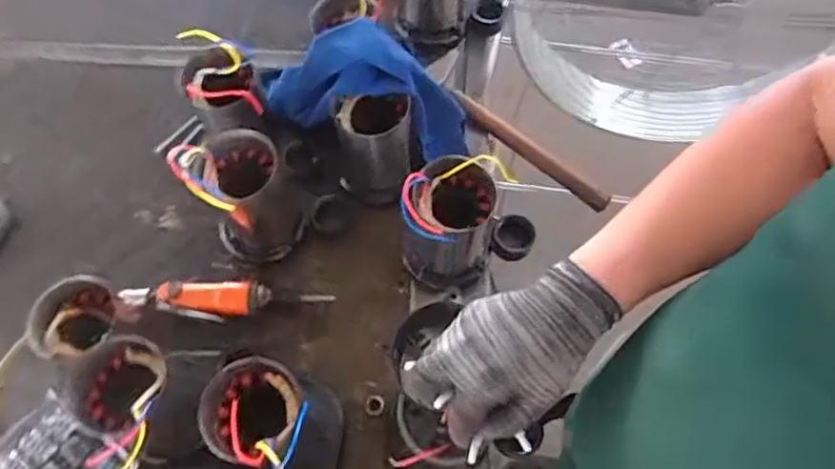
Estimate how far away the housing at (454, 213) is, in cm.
70.9
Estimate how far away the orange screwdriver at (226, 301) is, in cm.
75.3
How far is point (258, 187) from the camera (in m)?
0.681
